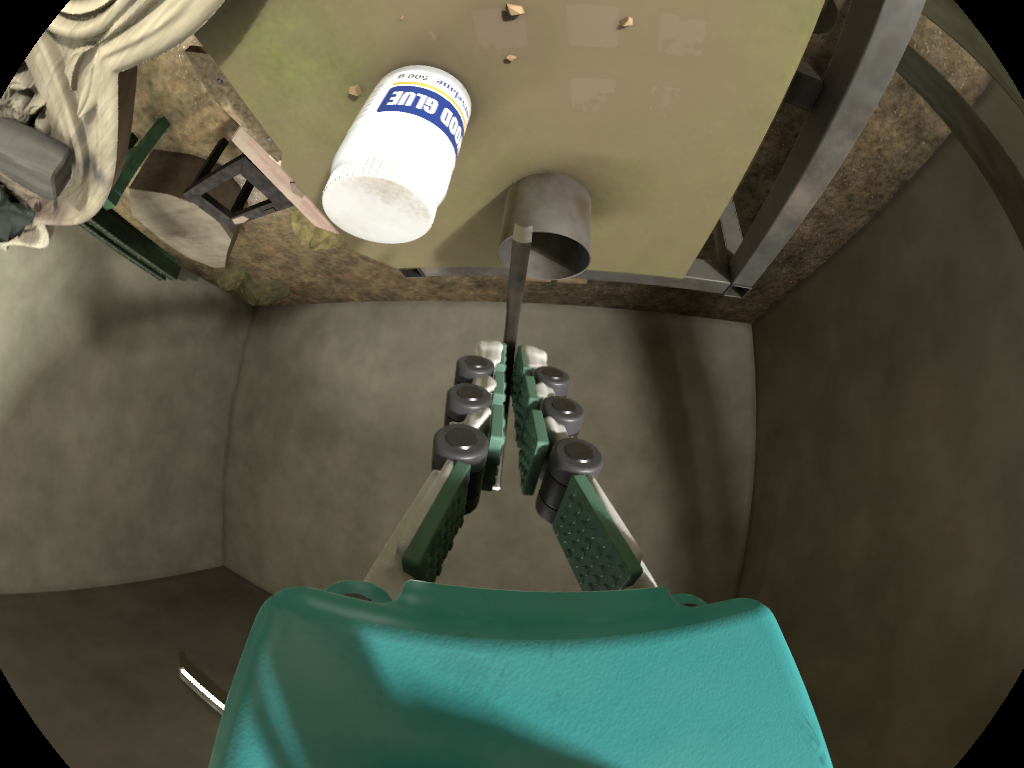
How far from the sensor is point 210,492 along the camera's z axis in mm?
2387

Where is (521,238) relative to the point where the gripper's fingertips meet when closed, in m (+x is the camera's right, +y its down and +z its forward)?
(0.007, -0.085, 0.046)

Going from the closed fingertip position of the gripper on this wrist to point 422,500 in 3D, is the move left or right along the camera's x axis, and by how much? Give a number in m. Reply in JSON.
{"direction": "left", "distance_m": 0.018}

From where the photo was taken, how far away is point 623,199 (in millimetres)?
317

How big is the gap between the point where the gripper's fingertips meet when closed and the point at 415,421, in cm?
236.5

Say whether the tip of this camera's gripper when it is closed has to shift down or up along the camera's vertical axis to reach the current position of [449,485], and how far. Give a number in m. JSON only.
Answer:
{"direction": "down", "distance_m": 0.023}

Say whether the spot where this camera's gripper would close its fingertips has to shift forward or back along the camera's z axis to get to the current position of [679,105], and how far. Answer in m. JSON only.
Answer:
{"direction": "forward", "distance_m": 0.039}

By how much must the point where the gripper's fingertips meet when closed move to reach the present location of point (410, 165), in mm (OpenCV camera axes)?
(-58, -127, 23)

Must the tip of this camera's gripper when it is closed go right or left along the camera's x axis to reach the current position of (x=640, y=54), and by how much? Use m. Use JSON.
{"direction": "right", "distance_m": 0.089}

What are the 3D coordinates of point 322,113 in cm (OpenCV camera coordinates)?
(-16.8, -24.0, 21.6)

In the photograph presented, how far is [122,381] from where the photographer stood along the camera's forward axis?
1.49 m

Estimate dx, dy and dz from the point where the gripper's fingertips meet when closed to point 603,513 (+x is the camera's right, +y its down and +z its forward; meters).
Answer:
(0.023, 0.031, -0.073)

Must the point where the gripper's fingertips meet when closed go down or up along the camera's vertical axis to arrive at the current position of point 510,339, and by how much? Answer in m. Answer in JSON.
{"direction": "up", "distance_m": 0.021}

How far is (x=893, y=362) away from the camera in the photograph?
81.1 cm

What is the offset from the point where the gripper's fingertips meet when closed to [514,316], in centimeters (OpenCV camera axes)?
(0.3, -3.4, 2.7)

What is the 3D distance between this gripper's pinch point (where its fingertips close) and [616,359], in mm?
2253

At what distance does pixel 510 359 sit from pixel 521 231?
85 millimetres

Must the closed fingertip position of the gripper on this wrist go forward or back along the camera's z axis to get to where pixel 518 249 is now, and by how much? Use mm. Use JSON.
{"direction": "forward", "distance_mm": 42}
